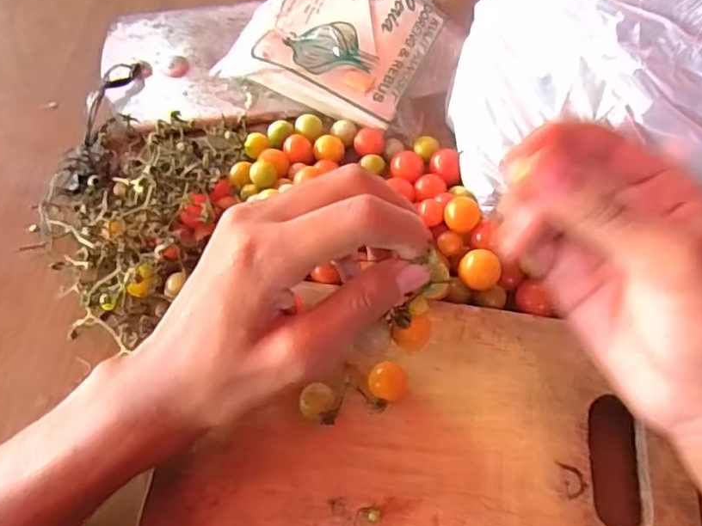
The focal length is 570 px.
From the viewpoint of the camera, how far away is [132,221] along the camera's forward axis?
296 mm

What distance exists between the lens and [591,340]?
24.6cm

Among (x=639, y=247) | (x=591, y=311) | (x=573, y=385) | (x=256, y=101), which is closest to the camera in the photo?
(x=639, y=247)

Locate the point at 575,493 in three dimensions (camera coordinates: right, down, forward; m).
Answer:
(0.102, 0.105, 0.264)

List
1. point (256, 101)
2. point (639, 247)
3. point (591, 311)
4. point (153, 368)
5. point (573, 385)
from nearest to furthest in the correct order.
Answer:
point (639, 247) < point (153, 368) < point (591, 311) < point (573, 385) < point (256, 101)

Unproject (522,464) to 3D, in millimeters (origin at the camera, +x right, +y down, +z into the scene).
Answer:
(80, 94, 268)

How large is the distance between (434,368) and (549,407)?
5.8cm

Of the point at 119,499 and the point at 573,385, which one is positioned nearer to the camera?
the point at 119,499

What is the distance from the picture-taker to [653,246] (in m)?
0.20

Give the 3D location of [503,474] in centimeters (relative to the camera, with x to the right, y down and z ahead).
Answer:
(7.1, 9.8, 26.7)

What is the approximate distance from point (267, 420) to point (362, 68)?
21.6 centimetres

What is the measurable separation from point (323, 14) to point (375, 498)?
28.8 cm

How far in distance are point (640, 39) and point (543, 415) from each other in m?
0.18

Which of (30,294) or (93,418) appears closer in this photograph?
(93,418)

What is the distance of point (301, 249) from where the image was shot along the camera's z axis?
0.20m

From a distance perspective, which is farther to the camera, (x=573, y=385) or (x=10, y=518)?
(x=573, y=385)

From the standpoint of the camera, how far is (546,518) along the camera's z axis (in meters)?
0.26

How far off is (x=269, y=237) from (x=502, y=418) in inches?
6.06

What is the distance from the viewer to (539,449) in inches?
10.70

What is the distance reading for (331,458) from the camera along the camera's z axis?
263mm

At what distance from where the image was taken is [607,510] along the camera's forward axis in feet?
0.93

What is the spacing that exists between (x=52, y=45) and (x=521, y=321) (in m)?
0.35

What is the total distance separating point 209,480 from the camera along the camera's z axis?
0.846 ft
